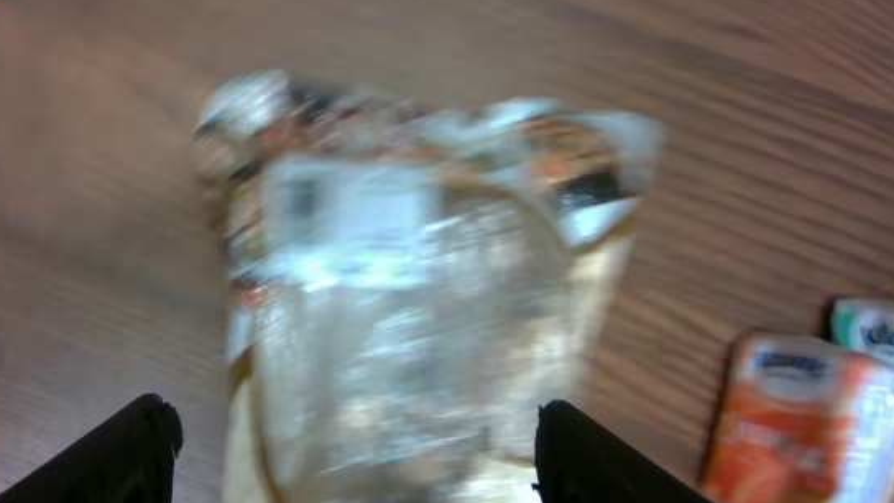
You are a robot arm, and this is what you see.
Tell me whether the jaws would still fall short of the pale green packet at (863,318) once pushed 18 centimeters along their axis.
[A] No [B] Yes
A
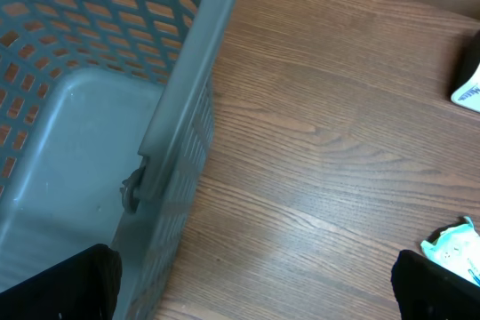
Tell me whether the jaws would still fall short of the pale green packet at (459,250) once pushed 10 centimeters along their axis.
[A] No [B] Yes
B
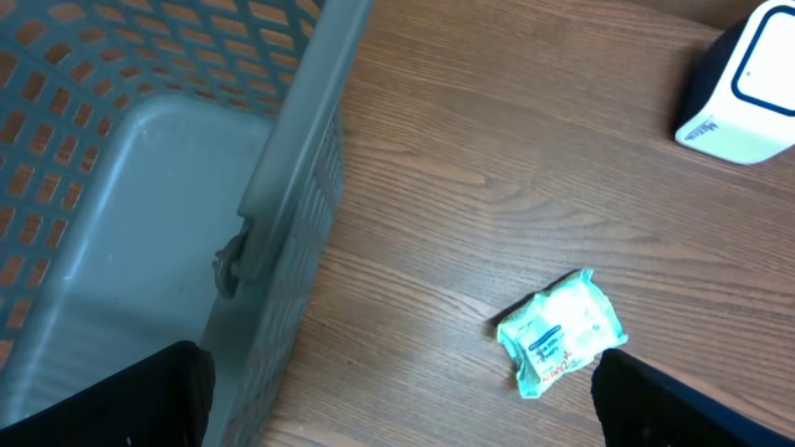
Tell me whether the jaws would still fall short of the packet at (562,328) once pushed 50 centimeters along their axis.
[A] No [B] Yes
A
